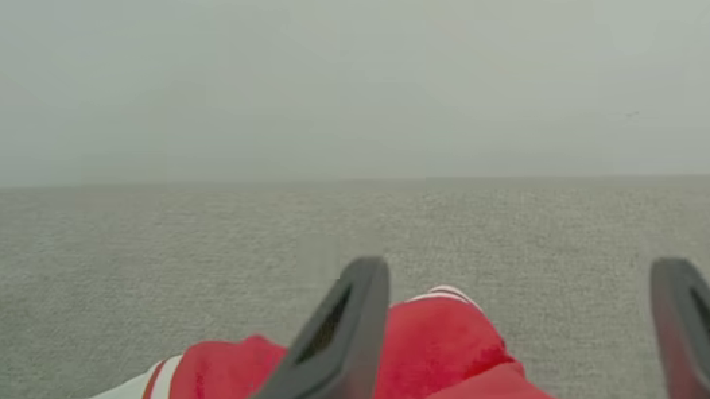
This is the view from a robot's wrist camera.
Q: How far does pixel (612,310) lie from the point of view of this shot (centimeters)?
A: Pixel (612,310) sits about 26cm away.
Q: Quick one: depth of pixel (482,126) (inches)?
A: Approximately 22in.
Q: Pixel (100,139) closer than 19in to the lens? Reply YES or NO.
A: NO
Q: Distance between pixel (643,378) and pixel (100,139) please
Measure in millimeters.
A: approx 570mm
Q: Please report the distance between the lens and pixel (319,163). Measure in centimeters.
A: About 62cm.
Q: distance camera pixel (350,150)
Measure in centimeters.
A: It's roughly 61cm from the lens.
